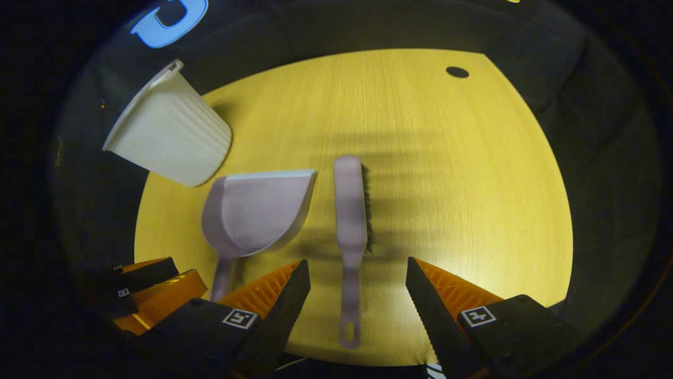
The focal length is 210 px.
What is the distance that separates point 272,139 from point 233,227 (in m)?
0.19

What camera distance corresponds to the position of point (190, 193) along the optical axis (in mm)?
370

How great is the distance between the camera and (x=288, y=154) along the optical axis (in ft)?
1.09

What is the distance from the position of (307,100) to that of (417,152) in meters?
0.25

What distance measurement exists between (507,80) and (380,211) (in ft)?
1.45

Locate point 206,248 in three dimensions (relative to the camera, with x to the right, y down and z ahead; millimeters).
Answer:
(-244, 122, 312)

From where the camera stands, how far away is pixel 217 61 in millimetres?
398

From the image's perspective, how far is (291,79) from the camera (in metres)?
0.42

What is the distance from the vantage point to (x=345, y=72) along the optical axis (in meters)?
0.38

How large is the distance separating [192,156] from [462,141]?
0.47 metres

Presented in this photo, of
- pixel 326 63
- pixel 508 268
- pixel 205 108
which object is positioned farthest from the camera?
pixel 326 63

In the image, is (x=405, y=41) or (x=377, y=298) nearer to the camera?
(x=377, y=298)

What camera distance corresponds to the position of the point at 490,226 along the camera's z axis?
0.21 metres

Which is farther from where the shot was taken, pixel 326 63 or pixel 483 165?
pixel 326 63

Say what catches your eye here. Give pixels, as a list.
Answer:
- small broom (350, 222)

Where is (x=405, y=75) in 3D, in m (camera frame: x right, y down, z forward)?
(0.134, -0.259, 0.335)

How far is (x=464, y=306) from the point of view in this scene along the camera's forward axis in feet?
0.24

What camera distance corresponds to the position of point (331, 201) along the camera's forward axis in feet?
0.92
